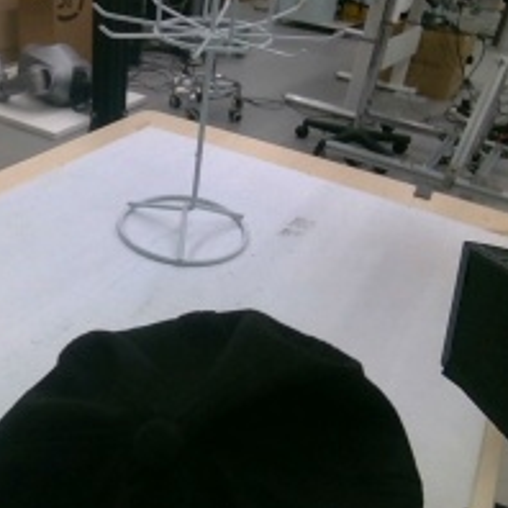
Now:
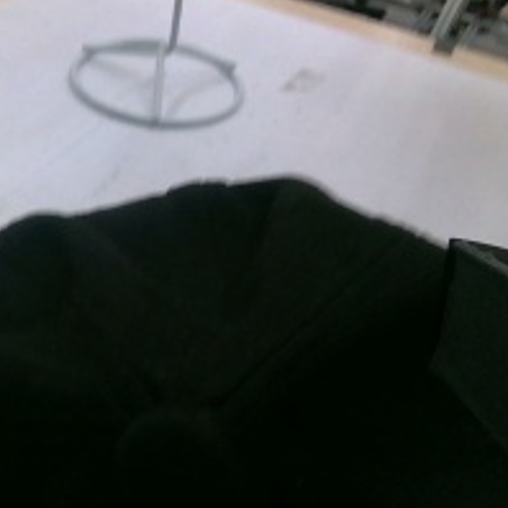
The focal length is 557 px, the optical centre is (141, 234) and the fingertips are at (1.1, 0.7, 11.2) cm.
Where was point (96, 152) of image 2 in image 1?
[135, 285]
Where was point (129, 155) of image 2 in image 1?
[159, 286]
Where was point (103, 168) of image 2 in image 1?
[140, 296]
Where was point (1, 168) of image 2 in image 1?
[68, 296]
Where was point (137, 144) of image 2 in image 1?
[165, 279]
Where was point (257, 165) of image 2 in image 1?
[254, 294]
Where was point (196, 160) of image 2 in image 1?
[208, 290]
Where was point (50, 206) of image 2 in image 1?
[102, 326]
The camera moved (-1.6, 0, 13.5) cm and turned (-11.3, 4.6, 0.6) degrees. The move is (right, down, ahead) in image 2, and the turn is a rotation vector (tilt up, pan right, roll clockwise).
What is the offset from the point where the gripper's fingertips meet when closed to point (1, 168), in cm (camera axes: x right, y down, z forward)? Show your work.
In image 1: (68, 296)
Lens distortion: small, but the point shifts too little to triangulate reliably
Depth: about 33.7 cm
Right of the camera = (x - centre x) * depth / focal length = (1 - 141) * 33.7 / 557 = -8.5 cm
Down from the camera = (y - centre y) * depth / focal length = (168 - 234) * 33.7 / 557 = -4.0 cm
From the fingertips = (right, down, depth) - fingertips = (-8.5, -4.0, 33.7) - (1.1, 0.7, 11.2) = (-9.6, -4.7, 22.5) cm
Between the fingers? no
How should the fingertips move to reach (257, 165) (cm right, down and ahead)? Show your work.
In image 1: (254, 294)
Lens distortion: small
With the camera's turn undone = (254, 294) rotated by (11.3, -4.6, -0.6) degrees = (208, 183)
Disparity in x = 208 - 257 = -49 px
Pixels from centre = 208 - 141 = 67 px
Depth = (focal length * move right - pixels from centre * move ahead) / disparity = (557 * (-1.6) - 67 * 13.5) / (-49) = (-891.2 - 904.5) / (-49) = -1795.7 / (-49) = 36.6 cm
Right of the camera = (x - centre x) * depth / focal length = (257 - 141) * 36.6 / 557 = 7.6 cm
Down from the camera = (y - centre y) * depth / focal length = (165 - 234) * 36.6 / 557 = -4.5 cm
From the fingertips = (right, down, depth) - fingertips = (7.6, -4.5, 36.6) - (1.1, 0.7, 11.2) = (6.5, -5.2, 25.4) cm
Between the fingers? no
